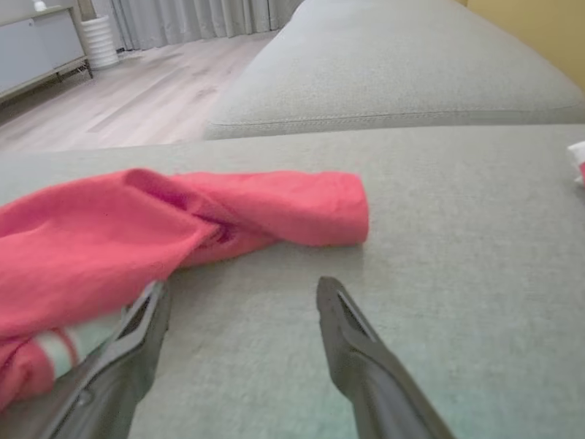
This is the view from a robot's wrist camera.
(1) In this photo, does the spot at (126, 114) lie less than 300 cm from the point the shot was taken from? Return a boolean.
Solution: true
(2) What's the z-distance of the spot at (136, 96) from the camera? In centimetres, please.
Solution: Estimated at 207.1 cm.
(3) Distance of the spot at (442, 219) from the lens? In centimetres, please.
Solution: About 22.2 cm.
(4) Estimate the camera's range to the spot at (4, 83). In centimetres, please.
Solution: Roughly 192.3 cm from the viewpoint.
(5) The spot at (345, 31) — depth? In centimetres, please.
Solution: 81.1 cm.
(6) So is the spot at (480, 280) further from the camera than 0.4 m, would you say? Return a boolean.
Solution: false
